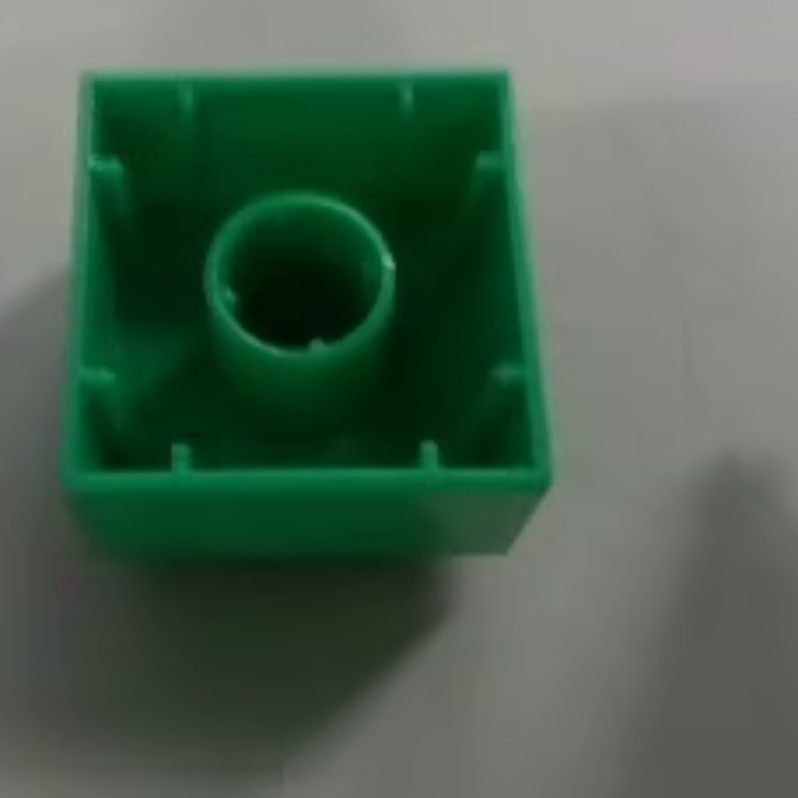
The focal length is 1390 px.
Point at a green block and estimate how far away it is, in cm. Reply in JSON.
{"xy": [302, 376], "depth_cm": 9.8}
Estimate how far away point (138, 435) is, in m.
0.109
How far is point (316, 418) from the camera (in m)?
0.107
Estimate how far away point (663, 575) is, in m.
0.109
